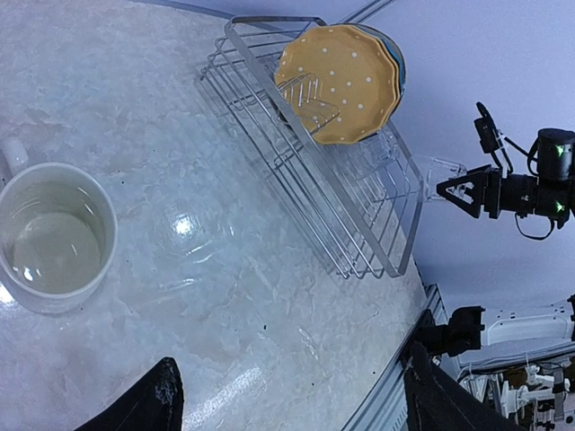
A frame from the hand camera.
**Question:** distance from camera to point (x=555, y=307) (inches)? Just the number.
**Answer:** 16.9

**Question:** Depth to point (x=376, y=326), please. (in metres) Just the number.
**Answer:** 0.523

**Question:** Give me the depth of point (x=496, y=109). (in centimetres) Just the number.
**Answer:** 59.0

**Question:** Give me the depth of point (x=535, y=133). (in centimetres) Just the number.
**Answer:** 54.6

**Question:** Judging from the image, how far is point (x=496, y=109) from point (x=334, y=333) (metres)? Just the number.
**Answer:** 0.601

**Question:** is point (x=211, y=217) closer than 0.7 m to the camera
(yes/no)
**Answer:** Yes.

